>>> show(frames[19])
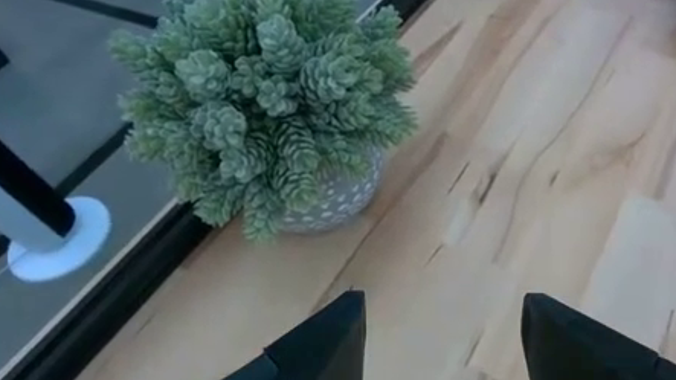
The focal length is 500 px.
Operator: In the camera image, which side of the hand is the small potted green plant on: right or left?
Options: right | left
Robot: left
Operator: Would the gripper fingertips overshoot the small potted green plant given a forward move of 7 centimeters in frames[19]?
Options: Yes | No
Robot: No
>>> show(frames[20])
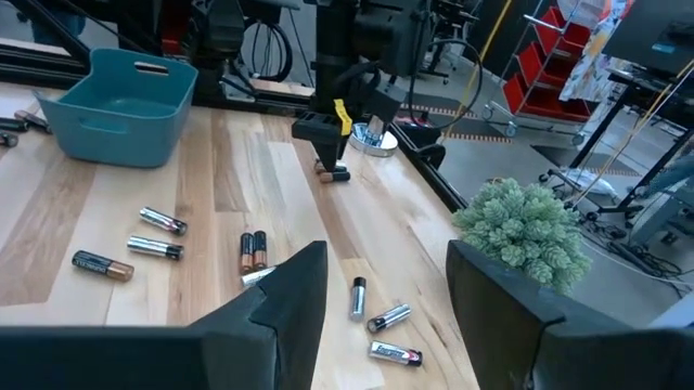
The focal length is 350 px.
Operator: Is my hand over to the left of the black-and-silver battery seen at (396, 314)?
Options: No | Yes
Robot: Yes
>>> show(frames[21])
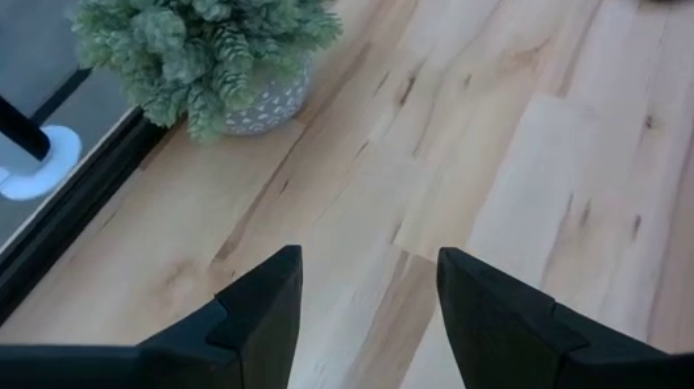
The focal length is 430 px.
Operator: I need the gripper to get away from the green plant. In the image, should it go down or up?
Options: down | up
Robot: down
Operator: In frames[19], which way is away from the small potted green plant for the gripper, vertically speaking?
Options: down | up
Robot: down
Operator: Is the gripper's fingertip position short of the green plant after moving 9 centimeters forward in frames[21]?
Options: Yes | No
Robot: Yes
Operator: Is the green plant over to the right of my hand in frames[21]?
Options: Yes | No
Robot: No
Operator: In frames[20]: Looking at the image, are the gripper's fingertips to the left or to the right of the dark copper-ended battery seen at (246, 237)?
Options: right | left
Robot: right
